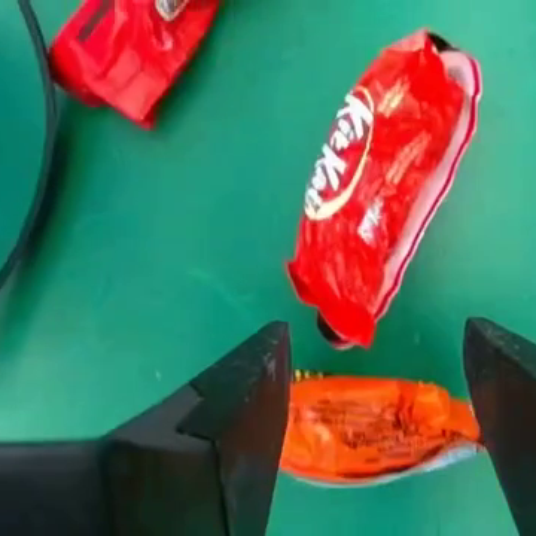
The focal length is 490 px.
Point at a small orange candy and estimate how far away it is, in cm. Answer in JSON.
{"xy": [374, 432], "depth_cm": 11.6}
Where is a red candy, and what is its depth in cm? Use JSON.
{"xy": [381, 164], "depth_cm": 12.2}
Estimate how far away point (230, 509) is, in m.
0.069
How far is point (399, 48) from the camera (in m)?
0.128
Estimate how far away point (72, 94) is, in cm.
14.4
